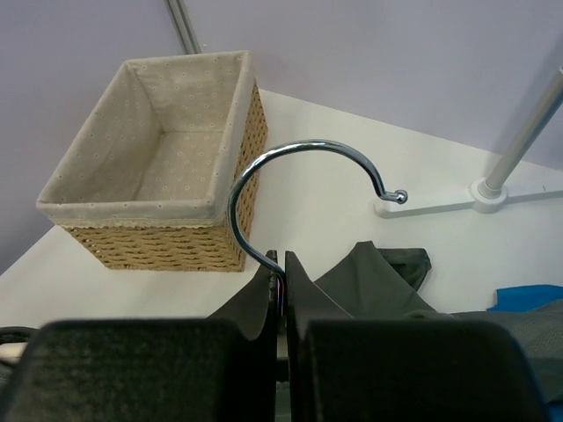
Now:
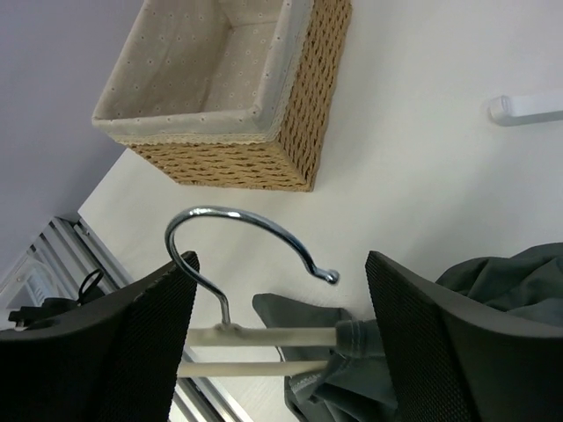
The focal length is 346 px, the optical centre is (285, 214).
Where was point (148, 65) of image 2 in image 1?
[94, 158]
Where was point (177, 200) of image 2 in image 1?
[103, 282]
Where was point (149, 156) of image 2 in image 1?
[84, 240]
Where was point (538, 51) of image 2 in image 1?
[398, 169]
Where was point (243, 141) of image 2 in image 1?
[192, 225]
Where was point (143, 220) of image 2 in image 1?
[63, 307]
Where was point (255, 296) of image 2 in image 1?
hidden
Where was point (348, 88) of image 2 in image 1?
[269, 187]
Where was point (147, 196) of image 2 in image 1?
[68, 282]
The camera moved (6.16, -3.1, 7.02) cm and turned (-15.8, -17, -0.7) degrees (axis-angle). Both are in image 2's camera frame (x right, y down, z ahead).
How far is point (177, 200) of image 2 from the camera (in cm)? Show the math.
Same point in image 1: (103, 282)
Lens distortion: small
Without the rotation = (103, 282) rotated by (15.8, 17, 0.7) degrees = (221, 182)
Parallax in x = 221 - 177 = 44 px
Pixels from centre = 221 - 285 = -64 px
Depth = (focal length · move right - pixels from centre · move ahead) / parallax = (346 · 6.16 - (-64) · 7.02) / 44 = (2131.36 - (-449.28)) / 44 = 2580.64 / 44 = 58.7 cm
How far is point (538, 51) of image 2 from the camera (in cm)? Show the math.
Same point in image 1: (398, 169)
Lens distortion: small
Without the rotation = (398, 169) rotated by (15.8, 17, 0.7) degrees = (547, 50)
Parallax in x = 547 - 538 = 9 px, too small to triangulate
Depth by eye ≈ 43.6 cm
